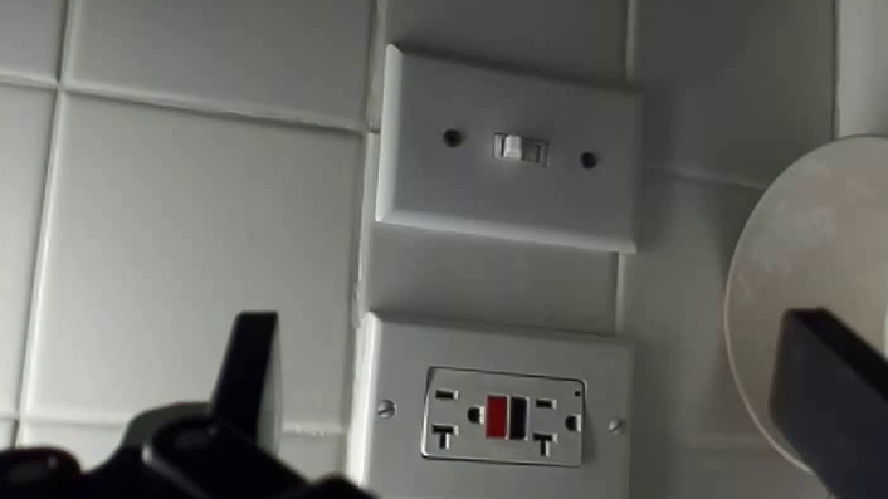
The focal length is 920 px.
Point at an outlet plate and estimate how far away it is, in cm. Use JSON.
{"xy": [501, 417], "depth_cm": 34.9}
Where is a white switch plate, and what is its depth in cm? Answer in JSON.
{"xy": [557, 201], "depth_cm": 36.8}
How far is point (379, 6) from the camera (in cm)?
35.7
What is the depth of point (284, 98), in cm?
34.1
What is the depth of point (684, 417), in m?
0.38
